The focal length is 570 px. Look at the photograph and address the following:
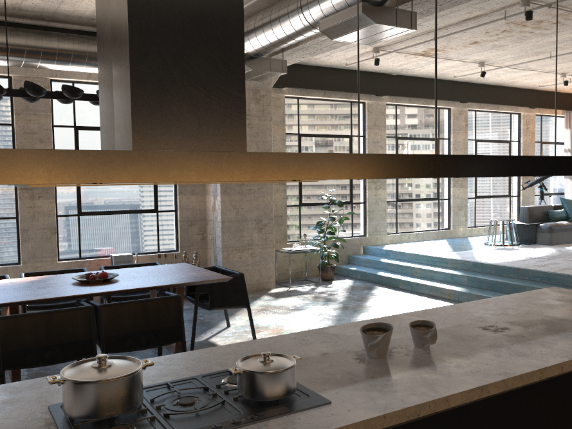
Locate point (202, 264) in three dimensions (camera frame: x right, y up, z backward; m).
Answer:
(-1.33, -0.80, -9.08)

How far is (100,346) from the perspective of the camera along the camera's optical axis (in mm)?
4571

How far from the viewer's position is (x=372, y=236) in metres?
10.8

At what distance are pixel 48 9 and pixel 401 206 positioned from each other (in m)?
7.15

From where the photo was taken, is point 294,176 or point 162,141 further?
point 294,176

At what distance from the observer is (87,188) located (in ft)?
26.9

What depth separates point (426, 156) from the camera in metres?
2.19

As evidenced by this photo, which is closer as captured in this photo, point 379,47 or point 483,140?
point 379,47

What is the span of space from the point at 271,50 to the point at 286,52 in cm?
76

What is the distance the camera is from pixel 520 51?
889cm

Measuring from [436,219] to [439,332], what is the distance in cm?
932

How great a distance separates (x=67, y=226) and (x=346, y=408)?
23.1ft

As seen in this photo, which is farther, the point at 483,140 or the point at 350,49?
the point at 483,140

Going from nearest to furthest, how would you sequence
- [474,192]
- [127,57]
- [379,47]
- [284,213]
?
1. [127,57]
2. [379,47]
3. [284,213]
4. [474,192]

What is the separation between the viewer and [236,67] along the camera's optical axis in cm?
185

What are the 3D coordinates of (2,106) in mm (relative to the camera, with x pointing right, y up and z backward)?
(-3766, 1435, -7607)

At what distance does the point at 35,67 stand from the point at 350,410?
6815 millimetres

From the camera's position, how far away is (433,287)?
27.0 ft

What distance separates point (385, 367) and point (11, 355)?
313 centimetres

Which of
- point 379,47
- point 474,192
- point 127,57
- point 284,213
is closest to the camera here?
point 127,57

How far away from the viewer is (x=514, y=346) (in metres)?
2.51

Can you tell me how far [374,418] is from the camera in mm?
1794

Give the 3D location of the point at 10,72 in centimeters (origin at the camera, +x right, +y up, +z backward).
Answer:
(-361, 186, -752)
